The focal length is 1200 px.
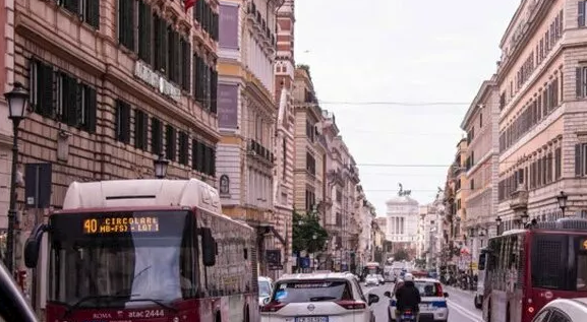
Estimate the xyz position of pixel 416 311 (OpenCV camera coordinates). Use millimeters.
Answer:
(3176, 3898, 30940)

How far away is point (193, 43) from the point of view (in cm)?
5499

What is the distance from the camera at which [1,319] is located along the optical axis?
10.8 feet

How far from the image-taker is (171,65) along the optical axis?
50.0 metres

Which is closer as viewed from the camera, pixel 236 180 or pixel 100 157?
pixel 100 157

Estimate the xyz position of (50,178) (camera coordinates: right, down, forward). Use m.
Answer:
(-4.35, 0.32, 22.31)

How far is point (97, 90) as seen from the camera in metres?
38.9

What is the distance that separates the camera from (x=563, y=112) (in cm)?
6772

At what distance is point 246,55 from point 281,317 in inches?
1936

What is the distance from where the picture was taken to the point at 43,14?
33097 mm

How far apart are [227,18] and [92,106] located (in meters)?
27.2

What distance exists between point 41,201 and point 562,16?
52.3 metres

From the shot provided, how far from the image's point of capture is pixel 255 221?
2767 inches

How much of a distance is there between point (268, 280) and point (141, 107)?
8.36 m

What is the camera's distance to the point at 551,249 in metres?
29.8

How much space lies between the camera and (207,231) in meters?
21.7

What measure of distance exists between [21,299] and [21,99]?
2013 cm

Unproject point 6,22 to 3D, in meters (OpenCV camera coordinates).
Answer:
(-6.75, -3.27, 29.66)

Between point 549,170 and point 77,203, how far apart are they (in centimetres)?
5467
